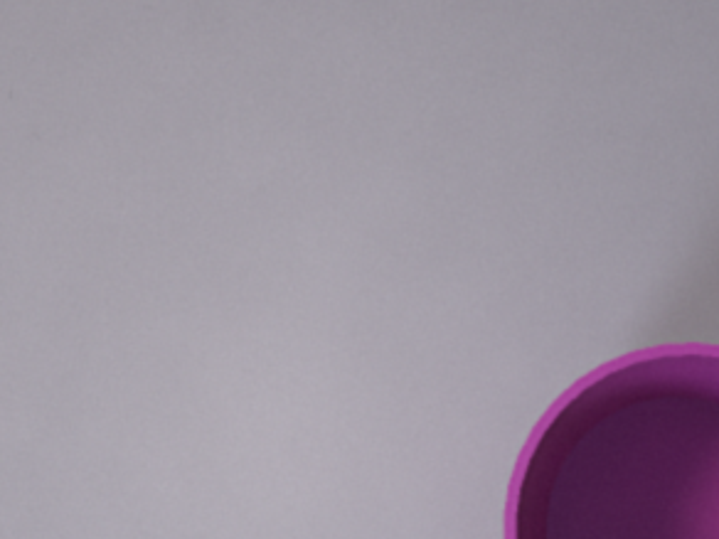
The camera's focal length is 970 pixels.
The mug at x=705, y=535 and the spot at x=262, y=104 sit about 8.6 in from each other.
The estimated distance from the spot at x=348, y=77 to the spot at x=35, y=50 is 4.9 in.
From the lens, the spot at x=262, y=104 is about 14.6 in away.
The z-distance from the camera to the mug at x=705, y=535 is 11.2 in.
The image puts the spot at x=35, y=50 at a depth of 15.8 in.
